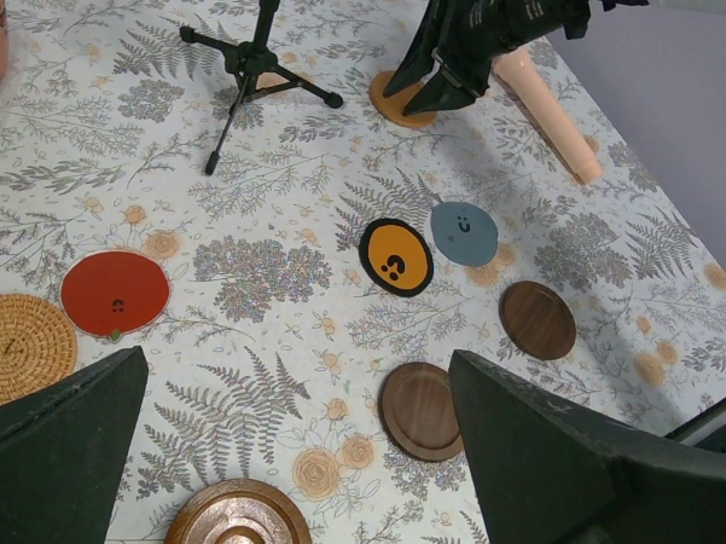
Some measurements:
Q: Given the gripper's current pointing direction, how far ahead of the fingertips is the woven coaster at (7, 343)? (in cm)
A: ~14.1 centimetres
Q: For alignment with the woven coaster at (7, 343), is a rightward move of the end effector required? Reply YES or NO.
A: NO
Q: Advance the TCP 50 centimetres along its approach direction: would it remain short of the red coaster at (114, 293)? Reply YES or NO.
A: NO
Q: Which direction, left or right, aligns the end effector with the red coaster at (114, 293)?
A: left
